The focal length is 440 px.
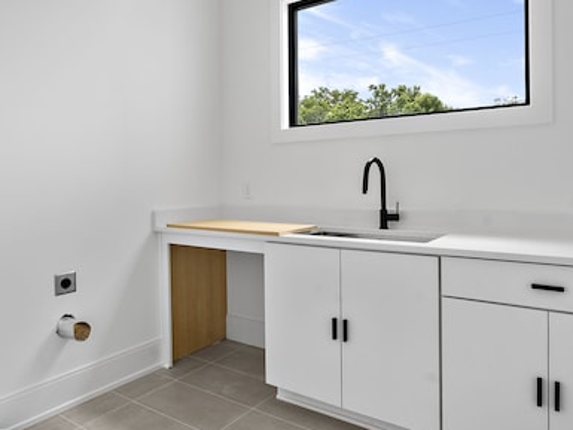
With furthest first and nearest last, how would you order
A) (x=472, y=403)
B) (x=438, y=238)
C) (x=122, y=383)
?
1. (x=122, y=383)
2. (x=438, y=238)
3. (x=472, y=403)

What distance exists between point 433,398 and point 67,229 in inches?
72.7

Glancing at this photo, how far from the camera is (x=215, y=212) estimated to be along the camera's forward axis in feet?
10.1

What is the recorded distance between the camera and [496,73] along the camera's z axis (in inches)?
84.8

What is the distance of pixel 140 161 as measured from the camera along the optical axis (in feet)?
8.31

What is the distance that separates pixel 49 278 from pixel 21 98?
863 millimetres

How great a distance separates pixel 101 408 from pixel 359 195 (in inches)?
68.0

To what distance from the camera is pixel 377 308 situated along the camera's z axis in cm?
187

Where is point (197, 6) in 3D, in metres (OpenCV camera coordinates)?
(-0.60, -1.41, 2.85)

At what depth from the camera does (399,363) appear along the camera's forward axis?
183cm

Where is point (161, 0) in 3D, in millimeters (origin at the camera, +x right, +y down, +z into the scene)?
(-771, -1322, 2605)

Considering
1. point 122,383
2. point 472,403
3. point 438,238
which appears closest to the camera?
point 472,403

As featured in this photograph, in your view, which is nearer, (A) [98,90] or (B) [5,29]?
(B) [5,29]

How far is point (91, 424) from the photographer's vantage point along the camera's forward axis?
2072mm

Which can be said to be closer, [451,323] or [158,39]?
[451,323]

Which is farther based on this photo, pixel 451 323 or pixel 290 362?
pixel 290 362

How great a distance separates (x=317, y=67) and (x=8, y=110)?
5.77ft

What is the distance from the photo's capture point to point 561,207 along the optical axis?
1928 mm

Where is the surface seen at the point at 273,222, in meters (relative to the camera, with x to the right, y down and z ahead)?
(-0.09, 0.04, 2.84)

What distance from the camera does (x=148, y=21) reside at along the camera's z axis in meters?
2.53

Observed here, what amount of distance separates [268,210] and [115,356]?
4.04 ft

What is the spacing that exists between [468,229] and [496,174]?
30cm

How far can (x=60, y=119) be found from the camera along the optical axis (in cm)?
214
